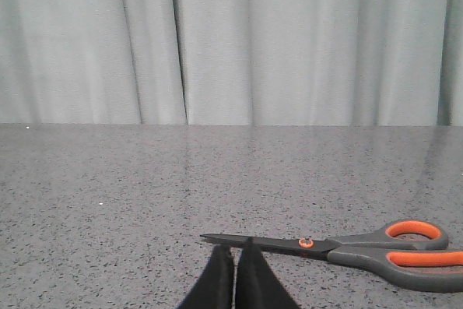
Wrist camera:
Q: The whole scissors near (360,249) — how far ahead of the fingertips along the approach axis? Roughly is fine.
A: I'd say 5 inches.
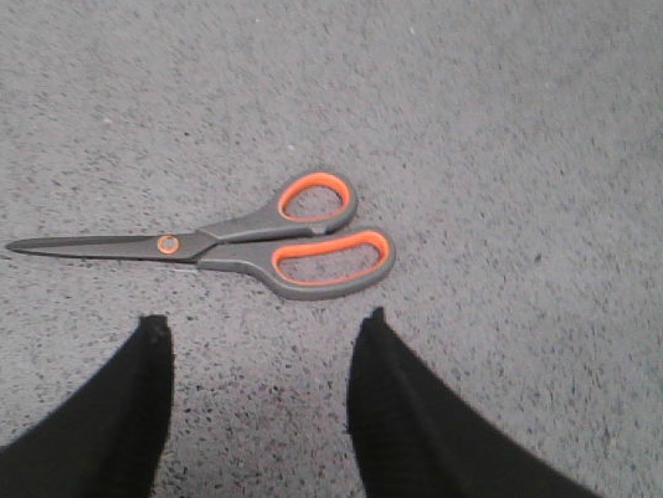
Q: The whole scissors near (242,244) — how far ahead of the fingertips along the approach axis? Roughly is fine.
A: I'd say 8 inches.
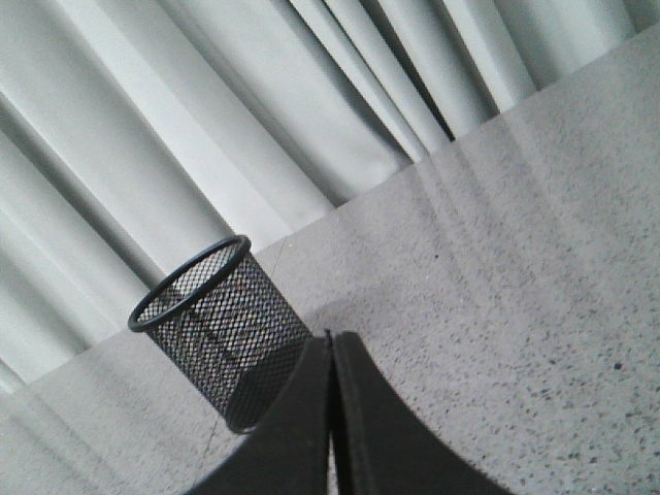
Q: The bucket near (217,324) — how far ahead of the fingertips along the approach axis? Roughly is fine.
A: I'd say 6 inches.
